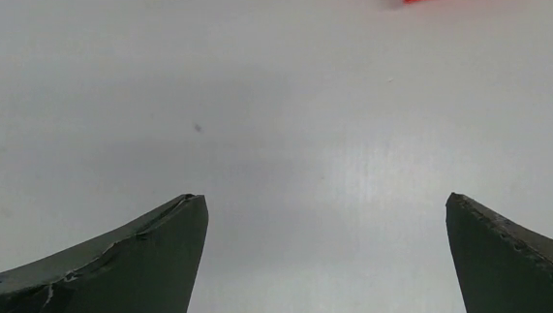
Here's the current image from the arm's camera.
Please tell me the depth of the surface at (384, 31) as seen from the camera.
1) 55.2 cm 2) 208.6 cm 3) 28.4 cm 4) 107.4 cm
3
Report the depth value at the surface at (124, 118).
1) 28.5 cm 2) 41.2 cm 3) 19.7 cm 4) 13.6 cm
1
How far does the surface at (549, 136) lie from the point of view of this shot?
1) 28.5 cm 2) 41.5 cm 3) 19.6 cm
1
